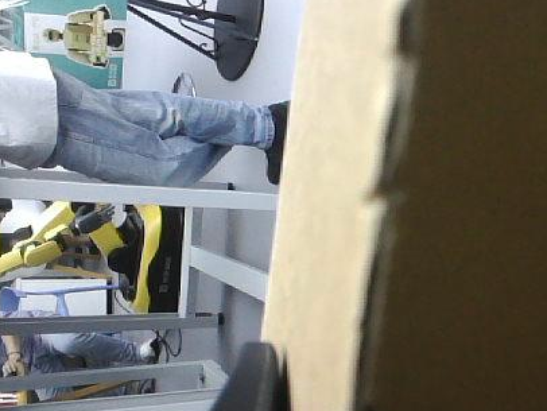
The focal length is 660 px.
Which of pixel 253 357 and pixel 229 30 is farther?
pixel 229 30

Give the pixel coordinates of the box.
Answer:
(535, 196)

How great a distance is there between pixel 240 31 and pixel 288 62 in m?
0.39

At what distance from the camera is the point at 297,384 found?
0.10 metres

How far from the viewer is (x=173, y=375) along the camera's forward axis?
2.99 metres

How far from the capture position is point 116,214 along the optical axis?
10.801ft

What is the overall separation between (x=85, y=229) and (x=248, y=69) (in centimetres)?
113.3

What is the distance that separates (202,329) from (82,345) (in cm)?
71.8

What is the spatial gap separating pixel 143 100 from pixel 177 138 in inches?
6.37

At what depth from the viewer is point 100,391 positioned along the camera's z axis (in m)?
3.03

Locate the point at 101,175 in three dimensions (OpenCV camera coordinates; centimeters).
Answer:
(-51.9, -8.9, 202.8)

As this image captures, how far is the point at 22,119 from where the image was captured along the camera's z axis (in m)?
1.79

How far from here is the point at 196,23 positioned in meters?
3.02

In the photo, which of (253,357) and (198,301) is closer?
(253,357)

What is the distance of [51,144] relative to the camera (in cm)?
186.6

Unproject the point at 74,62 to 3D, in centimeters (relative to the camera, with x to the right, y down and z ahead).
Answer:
(-67.7, -48.8, 230.7)

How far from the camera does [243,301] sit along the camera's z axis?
2674 mm

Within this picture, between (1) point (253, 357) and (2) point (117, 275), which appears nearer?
(1) point (253, 357)
